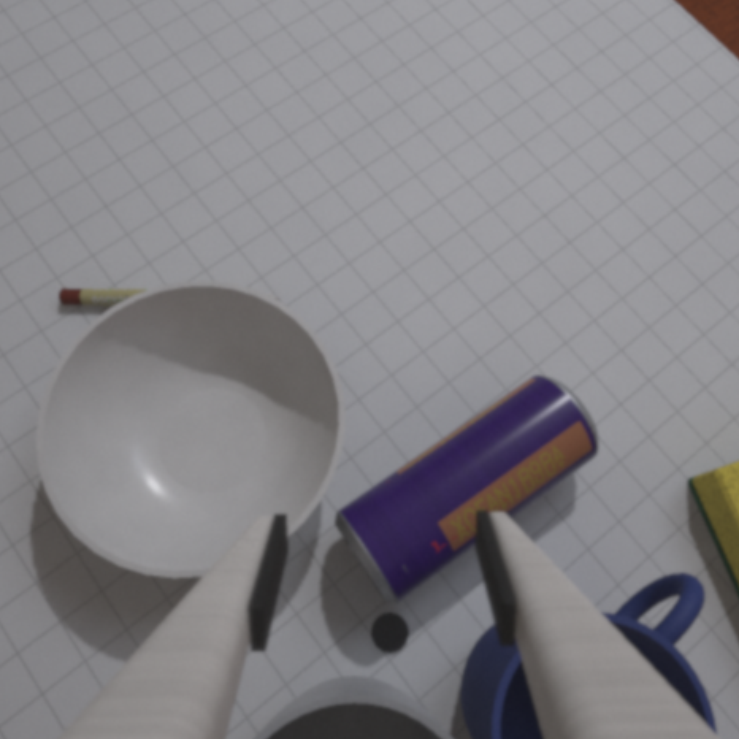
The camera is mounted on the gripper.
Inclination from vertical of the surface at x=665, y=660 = 1°
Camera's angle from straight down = 17°
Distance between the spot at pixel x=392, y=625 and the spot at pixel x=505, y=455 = 10.7 cm
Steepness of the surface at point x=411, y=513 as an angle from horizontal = 9°
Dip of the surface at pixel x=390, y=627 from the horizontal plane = 0°
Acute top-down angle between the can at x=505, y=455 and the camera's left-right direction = 34°
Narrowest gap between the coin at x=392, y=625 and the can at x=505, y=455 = 1.3 cm
